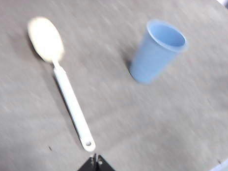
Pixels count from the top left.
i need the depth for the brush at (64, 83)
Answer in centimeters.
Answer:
about 39.2 cm
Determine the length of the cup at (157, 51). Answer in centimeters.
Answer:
about 13.3 cm
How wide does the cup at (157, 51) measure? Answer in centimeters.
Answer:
about 7.3 cm
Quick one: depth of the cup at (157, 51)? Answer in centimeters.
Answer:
about 43.2 cm
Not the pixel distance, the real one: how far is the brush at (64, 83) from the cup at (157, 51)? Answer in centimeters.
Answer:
about 19.1 cm
